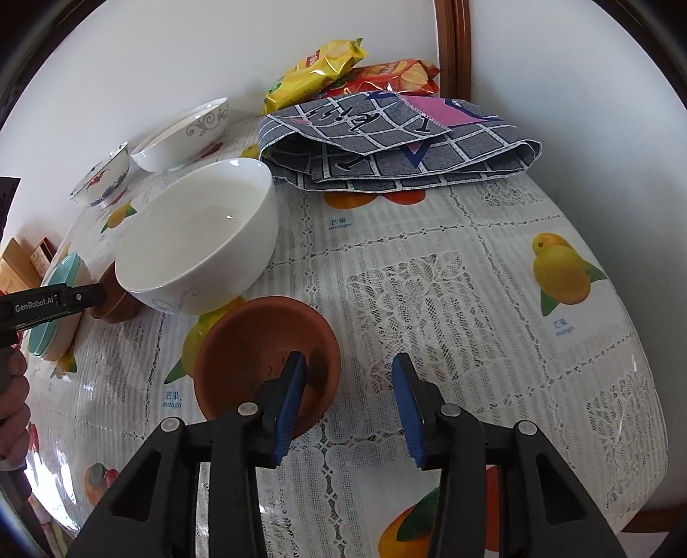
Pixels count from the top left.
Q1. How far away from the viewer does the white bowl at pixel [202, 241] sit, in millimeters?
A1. 177 mm from the camera.

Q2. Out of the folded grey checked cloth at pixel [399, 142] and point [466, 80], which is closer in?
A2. Should be the folded grey checked cloth at pixel [399, 142].

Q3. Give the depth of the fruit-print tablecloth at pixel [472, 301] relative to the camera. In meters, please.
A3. 0.146 m or so.

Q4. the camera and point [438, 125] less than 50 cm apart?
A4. Yes.

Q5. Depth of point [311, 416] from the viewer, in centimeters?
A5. Approximately 9.8 cm.

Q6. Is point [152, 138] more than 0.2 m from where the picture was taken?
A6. Yes.

